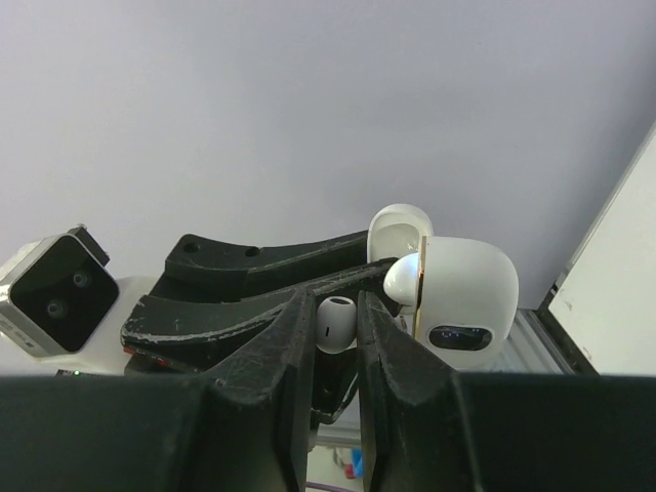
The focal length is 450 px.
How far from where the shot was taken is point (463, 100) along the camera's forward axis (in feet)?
1.659

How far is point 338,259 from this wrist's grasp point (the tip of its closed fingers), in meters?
0.038

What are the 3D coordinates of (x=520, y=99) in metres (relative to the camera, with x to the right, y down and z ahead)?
(0.225, -0.170, 0.508)

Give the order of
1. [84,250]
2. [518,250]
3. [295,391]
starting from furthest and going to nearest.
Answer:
1. [518,250]
2. [84,250]
3. [295,391]

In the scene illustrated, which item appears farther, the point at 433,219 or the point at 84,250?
the point at 433,219

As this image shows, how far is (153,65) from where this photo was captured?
47.0cm

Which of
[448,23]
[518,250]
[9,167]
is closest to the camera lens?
[448,23]

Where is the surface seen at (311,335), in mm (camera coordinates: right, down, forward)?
(-4, 22, 107)

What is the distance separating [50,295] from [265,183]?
0.366m

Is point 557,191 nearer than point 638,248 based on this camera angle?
No

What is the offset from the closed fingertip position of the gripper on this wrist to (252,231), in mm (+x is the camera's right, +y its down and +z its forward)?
(-98, -37, 424)

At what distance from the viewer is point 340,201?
55.9 centimetres

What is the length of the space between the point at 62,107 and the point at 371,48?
340mm

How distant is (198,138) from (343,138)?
16.6 cm

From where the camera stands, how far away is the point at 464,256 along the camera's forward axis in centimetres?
12.6

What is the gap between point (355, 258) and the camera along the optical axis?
0.182 meters

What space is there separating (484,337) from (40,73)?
52.5 cm

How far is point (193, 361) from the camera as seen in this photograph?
188 mm

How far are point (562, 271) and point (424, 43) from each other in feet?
1.183

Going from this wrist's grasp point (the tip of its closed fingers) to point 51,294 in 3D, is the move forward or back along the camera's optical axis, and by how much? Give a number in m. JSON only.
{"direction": "forward", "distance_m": 0.043}

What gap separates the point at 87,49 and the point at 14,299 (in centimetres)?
37.8

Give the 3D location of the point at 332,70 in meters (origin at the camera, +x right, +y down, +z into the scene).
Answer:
(0.006, -0.191, 0.482)

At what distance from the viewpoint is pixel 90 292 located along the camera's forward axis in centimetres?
20.8

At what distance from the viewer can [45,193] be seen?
0.536 m

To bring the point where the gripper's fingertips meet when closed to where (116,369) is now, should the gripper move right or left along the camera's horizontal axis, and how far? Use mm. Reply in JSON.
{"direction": "left", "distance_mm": 97}

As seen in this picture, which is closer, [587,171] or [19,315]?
[19,315]

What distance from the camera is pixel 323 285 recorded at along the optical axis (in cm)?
17.0
